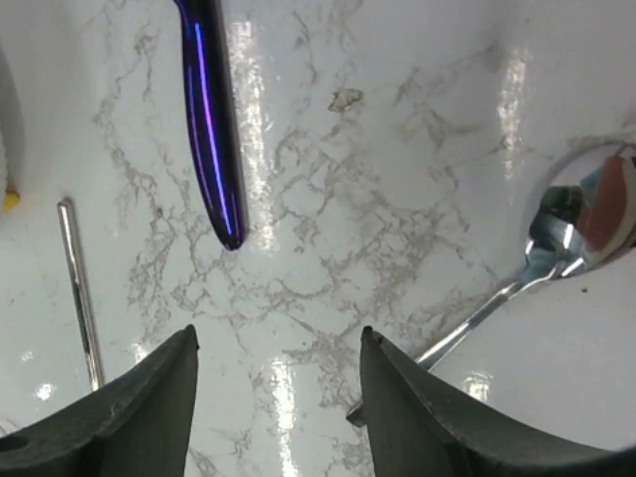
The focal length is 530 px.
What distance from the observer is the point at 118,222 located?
237 mm

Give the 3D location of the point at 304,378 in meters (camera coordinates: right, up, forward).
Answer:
(-0.007, -0.068, 0.252)

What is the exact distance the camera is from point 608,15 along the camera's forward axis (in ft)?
0.544

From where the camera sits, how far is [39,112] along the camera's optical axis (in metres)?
0.222

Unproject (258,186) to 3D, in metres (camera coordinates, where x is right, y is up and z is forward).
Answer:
(-0.024, 0.021, 0.214)

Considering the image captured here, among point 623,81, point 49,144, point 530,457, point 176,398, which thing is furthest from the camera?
point 49,144

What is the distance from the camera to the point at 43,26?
20.5cm

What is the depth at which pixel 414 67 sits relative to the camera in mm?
183

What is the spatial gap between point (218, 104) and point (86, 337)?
154mm

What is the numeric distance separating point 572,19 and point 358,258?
4.28 inches

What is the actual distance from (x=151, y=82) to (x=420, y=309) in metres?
0.142

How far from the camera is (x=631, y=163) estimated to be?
180 mm

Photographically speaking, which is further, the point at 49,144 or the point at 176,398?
the point at 49,144

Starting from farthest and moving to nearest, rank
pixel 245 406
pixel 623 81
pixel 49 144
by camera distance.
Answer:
pixel 245 406
pixel 49 144
pixel 623 81

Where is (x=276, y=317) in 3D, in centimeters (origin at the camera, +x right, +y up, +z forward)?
(-1.9, -3.7, 24.0)

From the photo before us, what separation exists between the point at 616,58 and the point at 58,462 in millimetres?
185

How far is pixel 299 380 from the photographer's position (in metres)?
0.253

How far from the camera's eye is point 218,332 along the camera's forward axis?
0.825ft

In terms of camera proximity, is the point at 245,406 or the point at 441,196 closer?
the point at 441,196

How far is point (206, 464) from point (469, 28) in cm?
25.9

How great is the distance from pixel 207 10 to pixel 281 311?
0.127 metres

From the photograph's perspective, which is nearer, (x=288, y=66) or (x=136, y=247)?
(x=288, y=66)

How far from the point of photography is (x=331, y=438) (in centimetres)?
26.5
